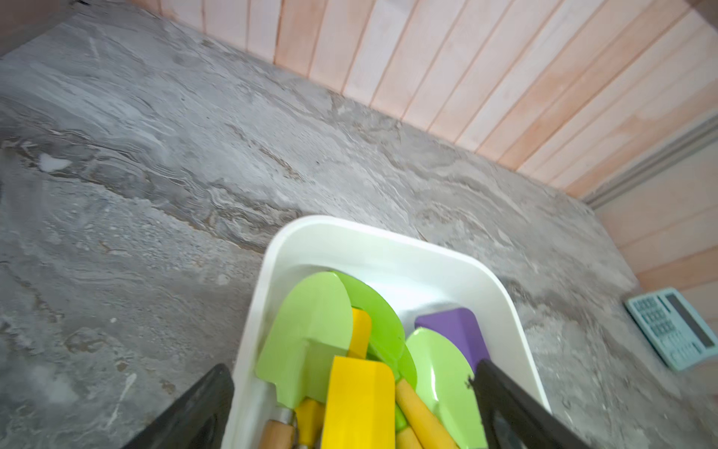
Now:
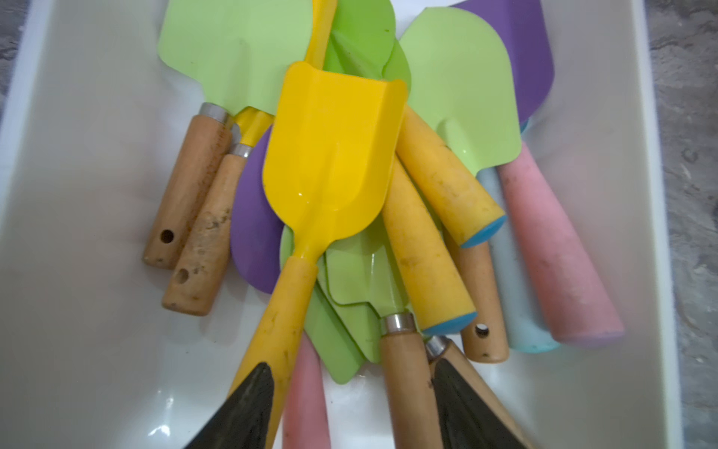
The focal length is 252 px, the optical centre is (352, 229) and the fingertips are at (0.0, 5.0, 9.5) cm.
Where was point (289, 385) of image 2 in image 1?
out of view
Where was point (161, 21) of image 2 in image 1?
[261, 346]
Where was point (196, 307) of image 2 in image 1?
out of view
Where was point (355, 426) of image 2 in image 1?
out of view
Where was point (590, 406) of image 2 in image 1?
out of view
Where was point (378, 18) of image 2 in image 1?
[393, 329]
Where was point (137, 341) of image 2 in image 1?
out of view
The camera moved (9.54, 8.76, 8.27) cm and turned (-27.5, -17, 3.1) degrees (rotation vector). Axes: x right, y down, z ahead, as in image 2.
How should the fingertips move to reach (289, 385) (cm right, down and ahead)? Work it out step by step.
Same point in image 1: out of view, so can't triangulate
Depth by eye ≈ 9.6 cm
Right of the camera ≈ -2.4 cm
Down from the camera ≈ 5.6 cm
From the fingertips = (right, down, depth) − fingertips = (-2.4, 5.6, 9.6) − (0.0, 5.0, 9.5) = (-2.4, 0.6, 0.1) cm
If I closed now, would that point be between the fingertips? maybe
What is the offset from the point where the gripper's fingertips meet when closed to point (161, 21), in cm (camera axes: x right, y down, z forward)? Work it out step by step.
Same point in image 1: (261, 346)
Lens distortion: small, but non-square pixels can throw off triangulation
Depth by eye ≈ 13.8 cm
Right of the camera ≈ -10.5 cm
Down from the camera ≈ -10.7 cm
From the fingertips = (right, down, depth) − fingertips = (-10.5, -10.7, 13.8) − (0.0, 5.0, 9.5) = (-10.5, -15.7, 4.3) cm
If I closed now, would that point be between the fingertips? no
